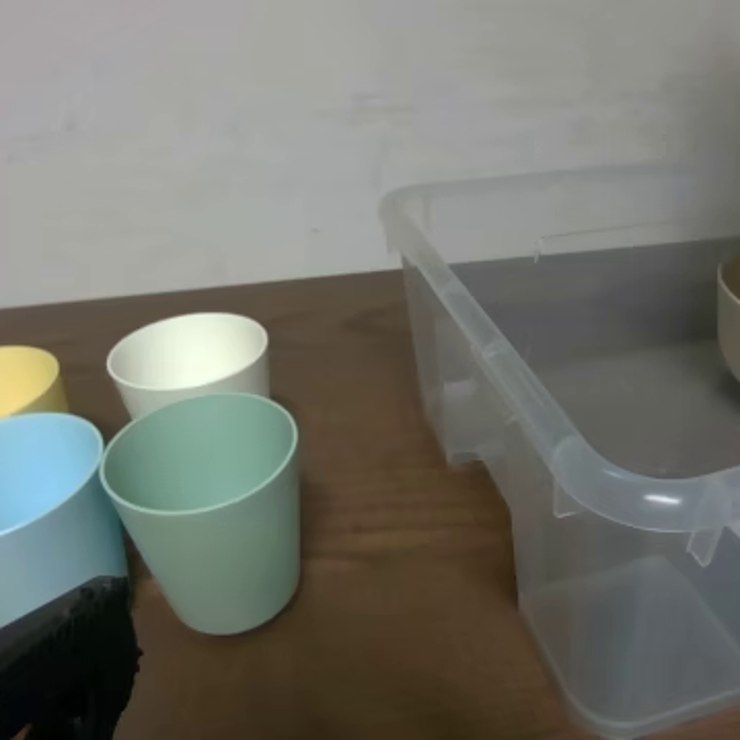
**Question:** Teleop check — nudging the hand 10 cm forward, would it still be short of the white cup at 196,356? Answer yes or no.
**Answer:** Yes

**Question:** whats the distance gripper tips -> the pale green cup at 200,461
Round it.
**Answer:** 24 cm

**Question:** How big is the sideways gap from the hand to the white cup at 196,356, and which way? Round it.
**Answer:** 13 cm to the left

**Question:** Is the pointing axis of your fingers within 4 cm of the container at 675,494? Answer yes or no.
**Answer:** No

**Question:** Suppose you drive the end effector forward by 10 cm. Would you still come up short of the container at 675,494? Answer yes or no.
**Answer:** No

